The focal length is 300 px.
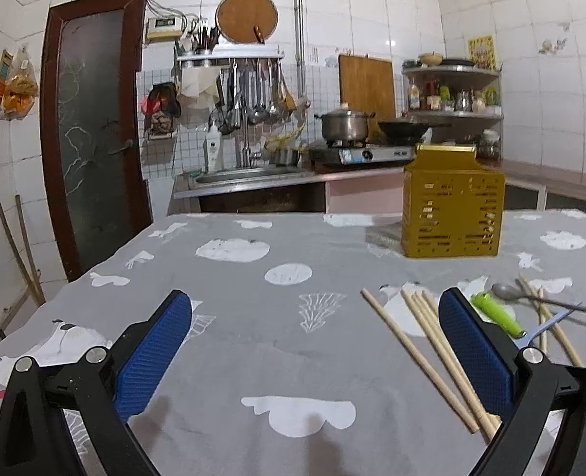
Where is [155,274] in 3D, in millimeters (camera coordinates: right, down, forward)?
(-194, 54, 391)

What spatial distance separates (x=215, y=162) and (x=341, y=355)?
4.757 feet

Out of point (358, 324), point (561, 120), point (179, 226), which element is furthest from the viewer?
point (561, 120)

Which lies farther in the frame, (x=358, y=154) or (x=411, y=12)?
(x=411, y=12)

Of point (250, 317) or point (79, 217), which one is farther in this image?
point (79, 217)

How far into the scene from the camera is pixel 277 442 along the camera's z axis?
164 mm

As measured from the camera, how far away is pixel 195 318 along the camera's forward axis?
302 millimetres

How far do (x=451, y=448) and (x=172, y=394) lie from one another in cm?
20.2

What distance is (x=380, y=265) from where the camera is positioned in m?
0.41

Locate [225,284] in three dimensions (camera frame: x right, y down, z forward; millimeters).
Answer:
(-85, 59, 374)

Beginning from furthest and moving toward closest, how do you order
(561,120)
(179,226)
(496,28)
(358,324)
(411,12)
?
(411,12) → (496,28) → (561,120) → (179,226) → (358,324)

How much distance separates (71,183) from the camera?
4.397ft

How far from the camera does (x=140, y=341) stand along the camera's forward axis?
0.08 m

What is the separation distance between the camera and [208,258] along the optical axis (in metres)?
0.45

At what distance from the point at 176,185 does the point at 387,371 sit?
1.17 metres

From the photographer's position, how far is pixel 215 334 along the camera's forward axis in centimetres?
27.7

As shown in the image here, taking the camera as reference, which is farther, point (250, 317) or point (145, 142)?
point (145, 142)

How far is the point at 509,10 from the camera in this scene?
1215 millimetres

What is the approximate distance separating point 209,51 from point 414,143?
124.8cm

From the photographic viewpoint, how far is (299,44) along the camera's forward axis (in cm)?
152.4

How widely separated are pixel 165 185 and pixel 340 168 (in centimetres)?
95.0

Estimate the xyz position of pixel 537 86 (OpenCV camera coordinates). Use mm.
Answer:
(1591, -953, 1282)

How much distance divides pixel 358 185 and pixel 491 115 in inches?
48.99
